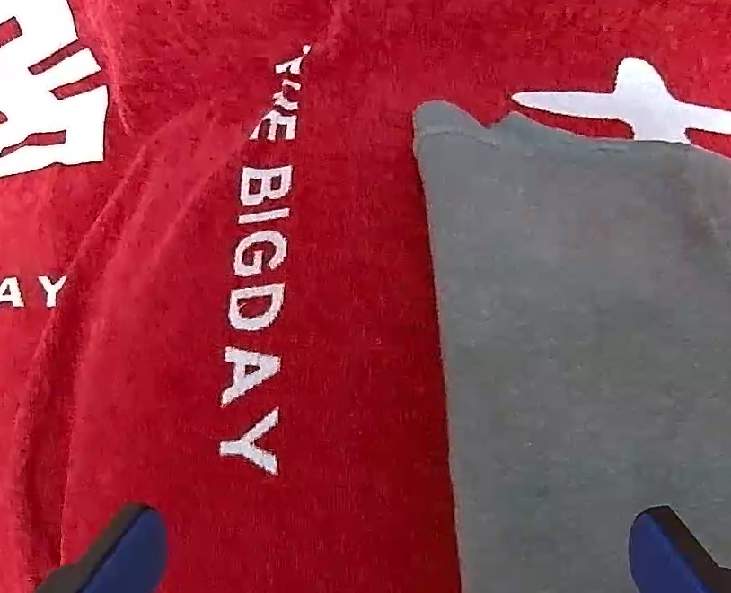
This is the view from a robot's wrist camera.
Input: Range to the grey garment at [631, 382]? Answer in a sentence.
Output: The grey garment at [631, 382] lies at roughly 23.2 centimetres from the camera.
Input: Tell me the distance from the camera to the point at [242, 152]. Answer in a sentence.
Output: The camera sees the point at [242, 152] at a depth of 34.9 centimetres.
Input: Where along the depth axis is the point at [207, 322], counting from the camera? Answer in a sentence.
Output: The distance between the camera and the point at [207, 322] comes out to 31.0 centimetres.
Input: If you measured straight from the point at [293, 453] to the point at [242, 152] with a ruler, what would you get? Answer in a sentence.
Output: The distance of the point at [293, 453] from the point at [242, 152] is about 19.6 centimetres.
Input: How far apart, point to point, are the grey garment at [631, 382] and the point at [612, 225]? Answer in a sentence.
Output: From the grey garment at [631, 382] to the point at [612, 225] it is 8.4 centimetres.
